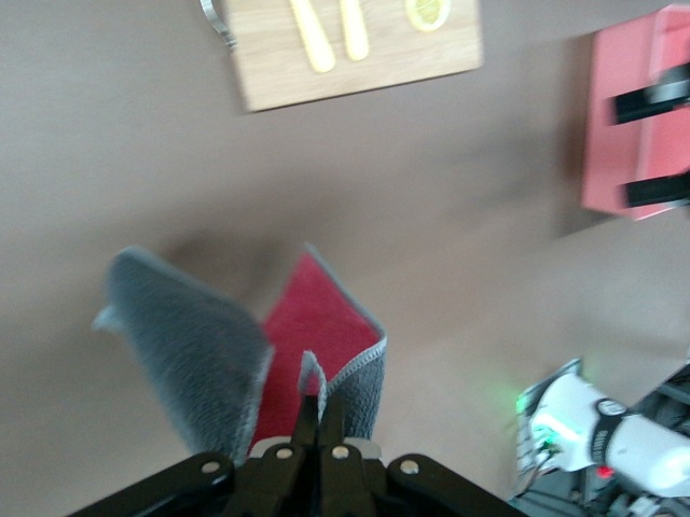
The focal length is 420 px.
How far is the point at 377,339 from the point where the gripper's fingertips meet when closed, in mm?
42

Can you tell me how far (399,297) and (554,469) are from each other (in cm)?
64.9

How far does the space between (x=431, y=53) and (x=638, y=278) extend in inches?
29.02

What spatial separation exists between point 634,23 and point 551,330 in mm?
518

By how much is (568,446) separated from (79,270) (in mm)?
853

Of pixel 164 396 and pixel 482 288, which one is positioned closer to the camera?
pixel 164 396

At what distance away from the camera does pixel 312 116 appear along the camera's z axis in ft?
1.52

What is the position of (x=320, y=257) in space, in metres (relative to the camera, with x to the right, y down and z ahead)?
(-0.034, -0.006, 0.512)

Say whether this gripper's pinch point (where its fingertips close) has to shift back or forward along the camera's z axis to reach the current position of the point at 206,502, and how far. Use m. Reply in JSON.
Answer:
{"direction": "back", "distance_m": 0.060}

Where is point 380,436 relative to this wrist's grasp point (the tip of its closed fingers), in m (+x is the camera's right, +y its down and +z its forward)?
(0.059, 0.203, 0.472)

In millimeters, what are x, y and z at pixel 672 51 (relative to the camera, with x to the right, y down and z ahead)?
(583, -382, 748)

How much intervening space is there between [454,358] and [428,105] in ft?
1.27

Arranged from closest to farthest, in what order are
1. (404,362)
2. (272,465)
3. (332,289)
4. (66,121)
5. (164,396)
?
(272,465), (164,396), (332,289), (66,121), (404,362)

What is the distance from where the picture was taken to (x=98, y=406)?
434 mm

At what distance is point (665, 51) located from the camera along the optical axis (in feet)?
2.46

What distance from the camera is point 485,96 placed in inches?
22.80

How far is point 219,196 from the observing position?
43.7 centimetres

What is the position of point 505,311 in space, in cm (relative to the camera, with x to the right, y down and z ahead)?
(26.7, 8.3, 70.9)

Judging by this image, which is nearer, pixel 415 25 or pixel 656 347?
pixel 415 25

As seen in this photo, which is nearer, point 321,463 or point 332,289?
point 321,463

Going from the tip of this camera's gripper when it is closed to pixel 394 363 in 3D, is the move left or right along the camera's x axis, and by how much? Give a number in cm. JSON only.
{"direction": "right", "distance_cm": 7.7}

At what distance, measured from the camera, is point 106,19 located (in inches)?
14.13

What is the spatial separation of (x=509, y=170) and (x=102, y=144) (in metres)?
0.54

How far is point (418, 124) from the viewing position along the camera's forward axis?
535 millimetres

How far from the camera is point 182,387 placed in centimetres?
18.9

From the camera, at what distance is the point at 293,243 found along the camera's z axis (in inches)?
19.33

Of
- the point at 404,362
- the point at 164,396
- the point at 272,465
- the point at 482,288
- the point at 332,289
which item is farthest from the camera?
the point at 482,288
